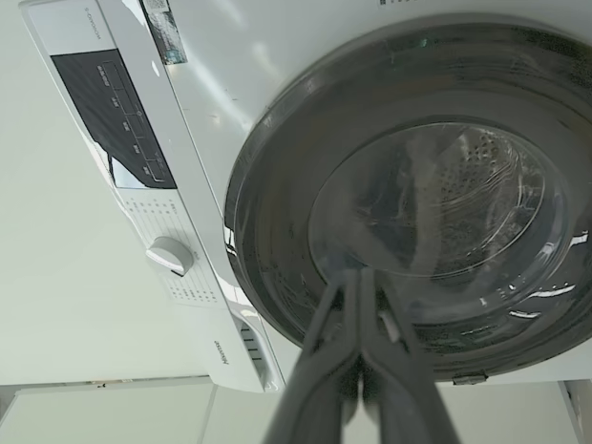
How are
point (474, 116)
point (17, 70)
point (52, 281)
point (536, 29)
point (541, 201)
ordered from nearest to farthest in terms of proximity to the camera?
point (536, 29) < point (474, 116) < point (541, 201) < point (17, 70) < point (52, 281)

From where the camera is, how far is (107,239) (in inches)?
50.66

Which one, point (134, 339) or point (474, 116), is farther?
point (134, 339)

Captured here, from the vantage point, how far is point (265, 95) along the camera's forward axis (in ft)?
1.52

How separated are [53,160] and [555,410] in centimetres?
154.8

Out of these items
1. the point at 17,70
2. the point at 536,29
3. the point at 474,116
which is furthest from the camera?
the point at 17,70

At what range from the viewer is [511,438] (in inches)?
51.17

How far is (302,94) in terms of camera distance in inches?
16.15

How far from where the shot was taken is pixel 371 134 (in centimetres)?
45.1

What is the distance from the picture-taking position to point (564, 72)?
0.37 meters

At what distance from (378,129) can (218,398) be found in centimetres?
131.1

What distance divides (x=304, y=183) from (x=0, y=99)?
2.979 feet

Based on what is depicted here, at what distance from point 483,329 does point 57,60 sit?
1.898 feet

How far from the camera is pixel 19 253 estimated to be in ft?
4.46

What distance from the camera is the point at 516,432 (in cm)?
131.0

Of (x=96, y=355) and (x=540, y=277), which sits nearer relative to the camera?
(x=540, y=277)

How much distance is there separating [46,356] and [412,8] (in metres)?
1.67

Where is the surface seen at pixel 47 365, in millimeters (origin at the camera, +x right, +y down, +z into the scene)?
(-843, 488, 1661)

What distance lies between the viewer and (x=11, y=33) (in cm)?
99.6

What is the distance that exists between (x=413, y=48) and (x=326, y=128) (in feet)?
0.34

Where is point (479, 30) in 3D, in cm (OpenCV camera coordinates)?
(14.3, -15.1, 36.3)

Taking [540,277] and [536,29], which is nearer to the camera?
[536,29]

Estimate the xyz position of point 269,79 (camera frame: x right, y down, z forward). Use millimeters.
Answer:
(-24, -132, 453)
